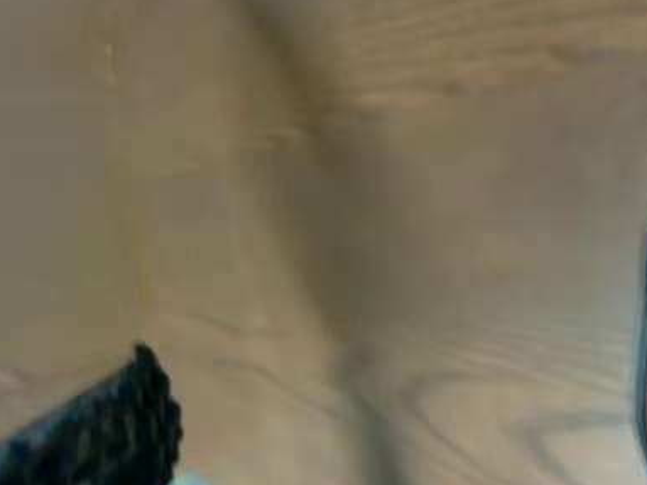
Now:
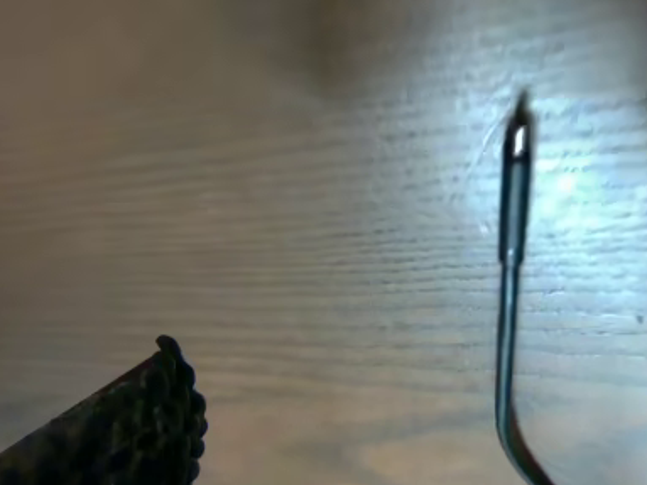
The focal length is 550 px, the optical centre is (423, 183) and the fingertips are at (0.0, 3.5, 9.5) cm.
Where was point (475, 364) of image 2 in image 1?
[627, 372]
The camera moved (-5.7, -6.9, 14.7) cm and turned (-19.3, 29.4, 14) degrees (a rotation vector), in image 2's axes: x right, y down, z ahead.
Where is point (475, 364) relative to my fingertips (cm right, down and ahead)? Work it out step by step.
In image 1: (627, 372)
Lens distortion: small
With the camera's turn undone = (627, 372) rotated by (19.3, -29.4, -14) degrees = (347, 157)
Parallax in y = 157 - 364 = -207 px
Pixels from centre = 157 - 183 = -26 px
Depth = (focal length * move down - pixels from centre * move ahead) / parallax = (550 * (-6.9) - (-26) * 14.7) / (-207) = (-3795 - (-382.2)) / (-207) = -3412.8 / (-207) = 16.5 cm
Right of the camera = (x - centre x) * depth / focal length = (475 - 423) * 16.5 / 550 = 1.6 cm
Down from the camera = (y - centre y) * depth / focal length = (364 - 183) * 16.5 / 550 = 5.4 cm
From the fingertips = (right, down, depth) - fingertips = (1.6, 5.4, 16.5) - (0.0, 3.5, 9.5) = (1.6, 1.9, 7.0) cm
If I closed now, would that point be between the fingertips? no
